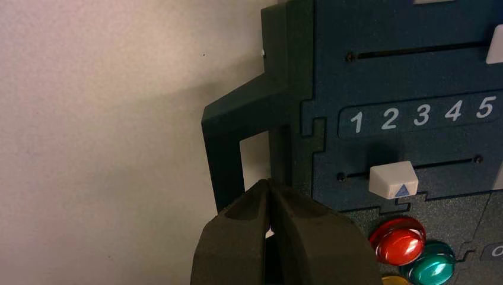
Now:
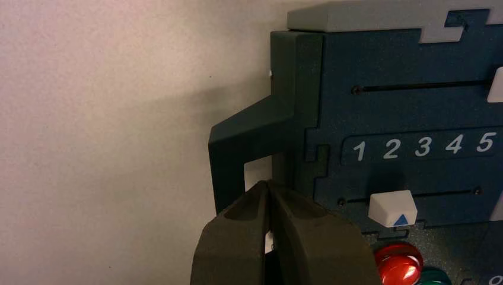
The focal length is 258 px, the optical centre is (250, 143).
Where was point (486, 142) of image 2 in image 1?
[486, 108]
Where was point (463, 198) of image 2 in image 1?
[464, 164]
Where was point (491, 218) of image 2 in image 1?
[493, 187]
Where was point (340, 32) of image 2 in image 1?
out of view
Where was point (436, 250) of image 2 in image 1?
[437, 220]
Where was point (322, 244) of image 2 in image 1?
on the gripper
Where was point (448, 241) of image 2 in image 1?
[449, 211]
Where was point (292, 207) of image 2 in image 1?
on the gripper
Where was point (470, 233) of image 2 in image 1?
[471, 201]
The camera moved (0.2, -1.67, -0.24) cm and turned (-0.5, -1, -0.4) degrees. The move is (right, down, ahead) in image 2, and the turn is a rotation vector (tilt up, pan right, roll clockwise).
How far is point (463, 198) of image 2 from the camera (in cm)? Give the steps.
Match in image 1: (464, 164)
Lens distortion: small
With the camera's turn undone = (464, 164) rotated by (0.5, 1, 0.4) degrees = (471, 164)
Parallax in y = 164 - 198 = -34 px
Pixels from centre = 164 - 143 = 21 px
Depth = (focal length · move down - pixels from centre · move ahead) / parallax = (258 · (-1.67) - 21 · (-0.24)) / (-34) = (-430.86 - (-5.04)) / (-34) = -425.82 / (-34) = 12.5 cm
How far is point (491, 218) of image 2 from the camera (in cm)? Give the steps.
Match in image 1: (493, 187)
Lens distortion: small
With the camera's turn undone = (493, 187) rotated by (0.5, 1, 0.4) degrees = (501, 187)
Parallax in y = 187 - 218 = -31 px
Pixels from centre = 187 - 143 = 44 px
Depth = (focal length · move down - pixels from centre · move ahead) / parallax = (258 · (-1.67) - 44 · (-0.24)) / (-31) = (-430.86 - (-10.56)) / (-31) = -420.3 / (-31) = 13.6 cm
